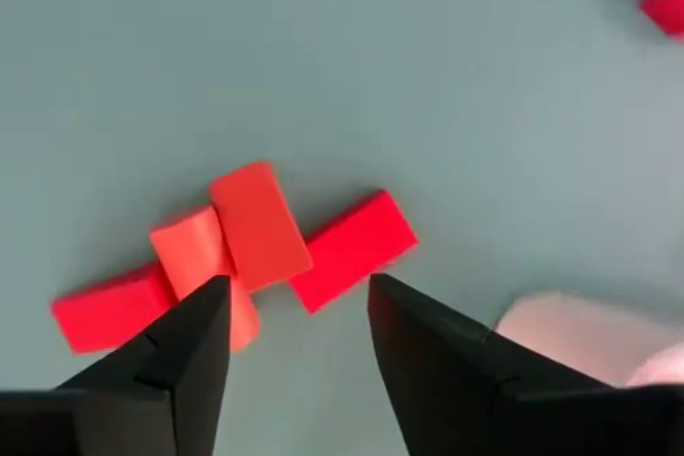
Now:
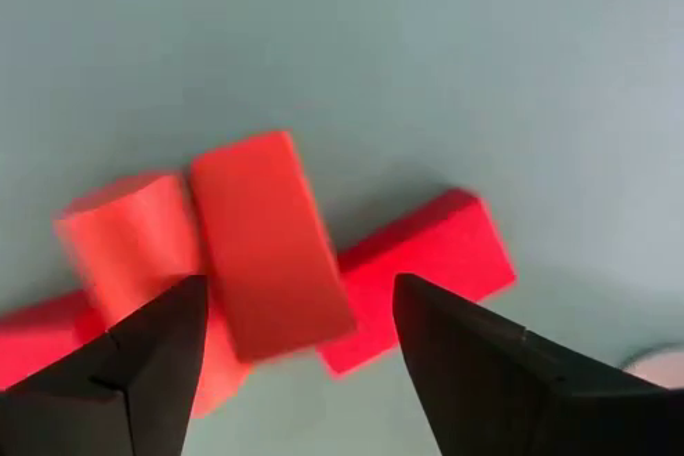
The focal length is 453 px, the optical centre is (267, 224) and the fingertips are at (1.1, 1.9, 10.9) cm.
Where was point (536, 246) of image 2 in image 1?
[433, 226]
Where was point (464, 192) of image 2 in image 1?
[381, 191]
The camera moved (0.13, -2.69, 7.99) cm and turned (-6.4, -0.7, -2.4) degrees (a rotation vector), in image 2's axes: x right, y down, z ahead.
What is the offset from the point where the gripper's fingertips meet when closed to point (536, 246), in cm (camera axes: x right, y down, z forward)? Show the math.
In image 1: (433, 226)
Lens distortion: small
Without the rotation = (433, 226) rotated by (6.4, 0.7, 2.4) degrees = (441, 182)
Parallax in x = 441 - 536 = -95 px
Pixels from centre = 441 - 267 = 174 px
Depth = (focal length * move right - pixels from centre * move ahead) / parallax = (453 * 0.13 - 174 * 7.99) / (-95) = (58.89 - 1390.26) / (-95) = -1331.37 / (-95) = 14.0 cm
Right of the camera = (x - centre x) * depth / focal length = (536 - 267) * 14.0 / 453 = 8.3 cm
Down from the camera = (y - centre y) * depth / focal length = (246 - 224) * 14.0 / 453 = 0.7 cm
Offset = (right, down, depth) - fingertips = (8.3, 0.7, 14.0) - (1.1, 1.9, 10.9) = (7.2, -1.2, 3.1) cm
If I closed now, would that point be between the fingertips? no
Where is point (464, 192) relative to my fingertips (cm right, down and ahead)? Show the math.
In image 1: (381, 191)
Lens distortion: small
Without the rotation = (381, 191) rotated by (6.4, 0.7, 2.4) degrees = (391, 144)
Parallax in x = 391 - 464 = -73 px
Pixels from centre = 391 - 267 = 124 px
Depth = (focal length * move right - pixels from centre * move ahead) / parallax = (453 * 0.13 - 124 * 7.99) / (-73) = (58.89 - 990.76) / (-73) = -931.87 / (-73) = 12.8 cm
Right of the camera = (x - centre x) * depth / focal length = (464 - 267) * 12.8 / 453 = 5.6 cm
Down from the camera = (y - centre y) * depth / focal length = (192 - 224) * 12.8 / 453 = -0.9 cm
Offset = (right, down, depth) - fingertips = (5.6, -0.9, 12.8) - (1.1, 1.9, 10.9) = (4.5, -2.8, 1.9) cm
If I closed now, would that point be between the fingertips? no
